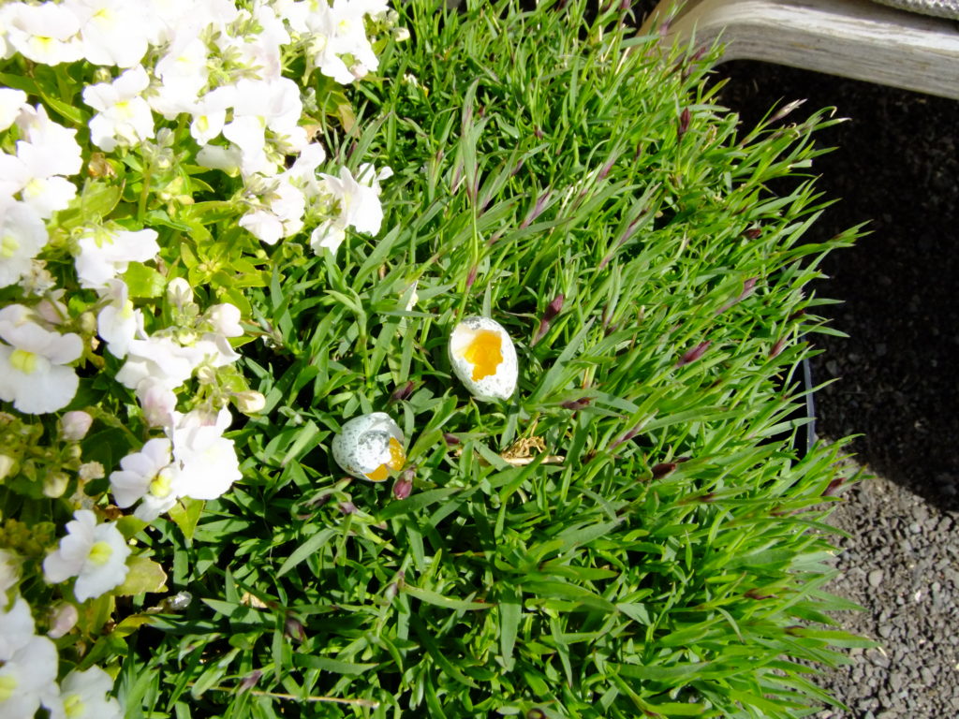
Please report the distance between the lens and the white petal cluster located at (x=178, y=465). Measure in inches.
9.9
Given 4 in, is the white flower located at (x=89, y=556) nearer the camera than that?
no
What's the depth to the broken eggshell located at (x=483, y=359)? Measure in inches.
11.5
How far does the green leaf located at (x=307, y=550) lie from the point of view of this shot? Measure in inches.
10.9
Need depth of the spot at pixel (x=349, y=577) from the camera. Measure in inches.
11.3
